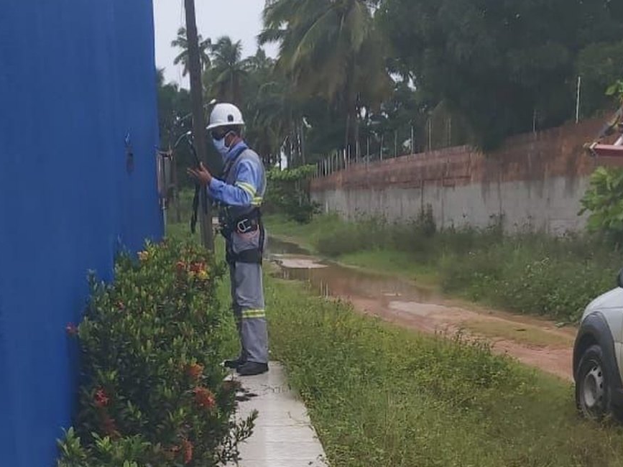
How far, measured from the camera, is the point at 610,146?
16.1ft

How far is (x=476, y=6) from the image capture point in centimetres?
1535

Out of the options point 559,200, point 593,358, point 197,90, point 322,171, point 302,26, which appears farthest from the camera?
point 322,171

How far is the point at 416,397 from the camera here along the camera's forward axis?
15.6 feet

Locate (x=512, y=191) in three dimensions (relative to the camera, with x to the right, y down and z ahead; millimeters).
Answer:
(4219, -882, 16244)

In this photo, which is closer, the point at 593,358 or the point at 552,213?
the point at 593,358

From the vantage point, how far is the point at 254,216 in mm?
5167

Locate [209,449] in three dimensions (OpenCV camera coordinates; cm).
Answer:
(-40, 84, 301)

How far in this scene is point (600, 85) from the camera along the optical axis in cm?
1351

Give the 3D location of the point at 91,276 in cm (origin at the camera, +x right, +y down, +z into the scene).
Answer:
(-86, 17, 304)

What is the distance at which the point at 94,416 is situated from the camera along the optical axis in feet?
8.98

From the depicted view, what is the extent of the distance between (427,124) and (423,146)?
8.24ft

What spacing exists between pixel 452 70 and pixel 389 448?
44.1ft

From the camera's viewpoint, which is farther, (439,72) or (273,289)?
(439,72)

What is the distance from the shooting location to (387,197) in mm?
25350

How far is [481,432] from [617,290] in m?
1.42

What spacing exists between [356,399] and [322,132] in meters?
43.5

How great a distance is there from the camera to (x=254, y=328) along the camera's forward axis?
5.19 m

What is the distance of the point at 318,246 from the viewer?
24.9m

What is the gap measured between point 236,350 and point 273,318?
1337 millimetres

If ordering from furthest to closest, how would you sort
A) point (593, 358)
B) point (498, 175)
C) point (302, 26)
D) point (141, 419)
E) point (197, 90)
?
1. point (302, 26)
2. point (498, 175)
3. point (197, 90)
4. point (593, 358)
5. point (141, 419)

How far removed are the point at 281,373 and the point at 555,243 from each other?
915 cm

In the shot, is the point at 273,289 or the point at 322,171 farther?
the point at 322,171
